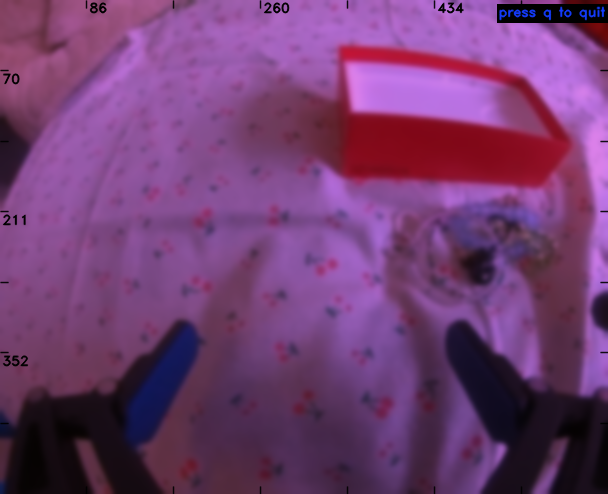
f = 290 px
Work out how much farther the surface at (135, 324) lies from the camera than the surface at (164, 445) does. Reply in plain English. How much farther the surface at (135, 324) is than the surface at (164, 445) from the camera: 0.034 m.
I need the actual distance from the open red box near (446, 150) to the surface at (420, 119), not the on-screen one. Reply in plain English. The actual distance between the open red box near (446, 150) and the surface at (420, 119) is close to 0.034 m.
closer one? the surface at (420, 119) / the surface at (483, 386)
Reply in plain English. In this photo, of the surface at (420, 119) and the surface at (483, 386), the one closer to the camera is the surface at (483, 386).
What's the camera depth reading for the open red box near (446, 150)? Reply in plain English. The camera depth at the open red box near (446, 150) is 0.168 m.
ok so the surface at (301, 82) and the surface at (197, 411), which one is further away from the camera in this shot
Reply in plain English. Ranking the surface at (301, 82) and the surface at (197, 411) by depth, the farther comes out as the surface at (301, 82).
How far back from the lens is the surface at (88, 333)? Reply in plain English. From where the picture was taken, the surface at (88, 333) is about 0.158 m away.
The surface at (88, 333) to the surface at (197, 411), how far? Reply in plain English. Taking depth into account, the surface at (88, 333) and the surface at (197, 411) are 0.100 m apart.
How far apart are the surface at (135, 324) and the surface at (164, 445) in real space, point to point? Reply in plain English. The real-world distance between the surface at (135, 324) and the surface at (164, 445) is approximately 0.076 m.
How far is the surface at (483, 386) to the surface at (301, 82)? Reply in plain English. A string stretched from the surface at (483, 386) to the surface at (301, 82) would measure 0.259 m.
